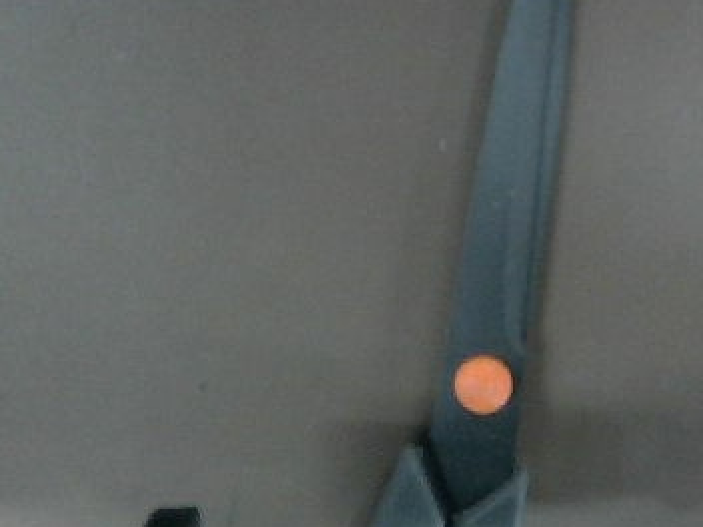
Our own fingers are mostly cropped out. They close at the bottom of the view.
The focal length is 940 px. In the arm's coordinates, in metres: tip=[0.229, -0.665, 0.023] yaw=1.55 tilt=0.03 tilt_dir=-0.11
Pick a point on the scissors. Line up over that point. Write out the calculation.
Scissors: at (482, 478)
Where the gripper would land: (482, 510)
Error right in the picture ~ 0.001 m
Error up in the picture ~ 0.005 m
Picture right, in the arm's axes = (cos(yaw), sin(yaw)) = (cos(1.55), sin(1.55)) = (0.021, 1.000)
Picture up, in the arm's axes = (-sin(yaw), cos(yaw)) = (-1.000, 0.021)
Move = error right * picture right + error up * picture up = 0.001 * (0.021, 1.000) + 0.005 * (-1.000, 0.021) = (-0.005, 0.001) m
New position = tip + move = (0.229, -0.665) + (-0.005, 0.001) = (0.224, -0.664) m
Distance to move = sqrt((-0.005)**2 + 0.001**2) = 0.005 m
Lined up already (within 0.02 m)? 0.005 < 0.02, so yes
